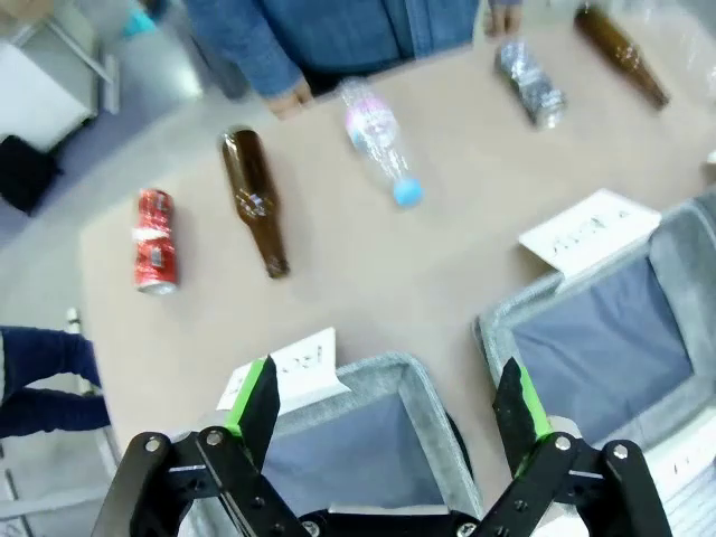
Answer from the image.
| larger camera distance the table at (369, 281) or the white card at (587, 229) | The table |
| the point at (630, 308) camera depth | 0.36 m |
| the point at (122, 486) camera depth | 0.07 m |
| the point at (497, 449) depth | 0.38 m |
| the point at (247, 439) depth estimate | 0.11 m |
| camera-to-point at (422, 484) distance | 0.34 m |
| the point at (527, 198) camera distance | 0.45 m |
